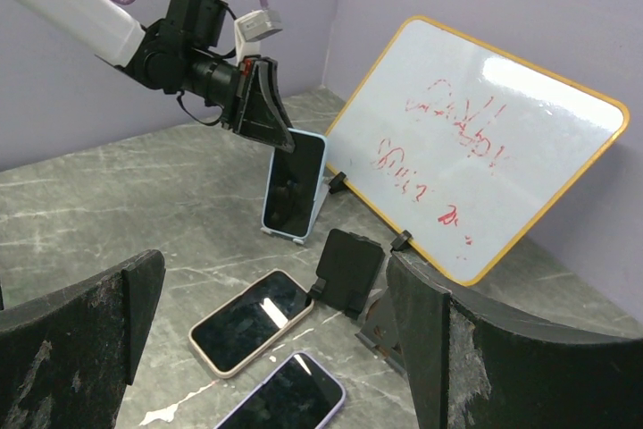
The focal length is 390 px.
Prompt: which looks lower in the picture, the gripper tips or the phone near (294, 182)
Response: the gripper tips

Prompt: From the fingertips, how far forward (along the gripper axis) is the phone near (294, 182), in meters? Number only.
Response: 0.304

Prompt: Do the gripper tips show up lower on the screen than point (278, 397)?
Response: no

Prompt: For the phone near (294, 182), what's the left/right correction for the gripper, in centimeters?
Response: right by 1.0

